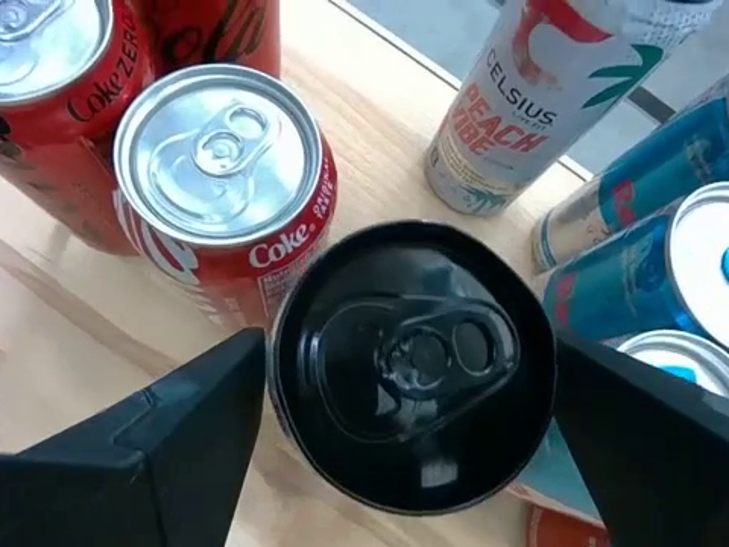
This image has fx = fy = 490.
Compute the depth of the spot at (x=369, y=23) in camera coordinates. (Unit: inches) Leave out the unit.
12.1

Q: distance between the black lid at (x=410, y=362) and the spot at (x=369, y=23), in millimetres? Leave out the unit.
275

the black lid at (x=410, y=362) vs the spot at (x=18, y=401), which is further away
spot at (x=18, y=401)

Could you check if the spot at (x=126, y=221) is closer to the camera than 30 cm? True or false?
true

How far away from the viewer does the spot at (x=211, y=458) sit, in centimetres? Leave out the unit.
7.7

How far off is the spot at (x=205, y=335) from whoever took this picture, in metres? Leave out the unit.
0.283

